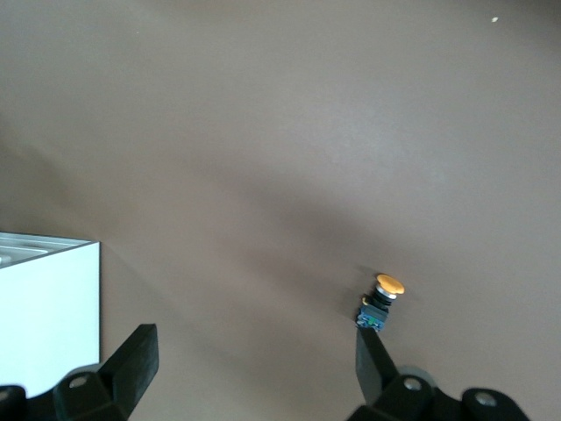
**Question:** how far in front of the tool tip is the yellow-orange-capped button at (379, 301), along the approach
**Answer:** about 28.8 cm

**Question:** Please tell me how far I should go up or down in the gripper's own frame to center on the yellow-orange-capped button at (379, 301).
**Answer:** 9.6 cm down

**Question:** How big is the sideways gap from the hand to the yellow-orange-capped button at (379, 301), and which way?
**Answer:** 14.5 cm right

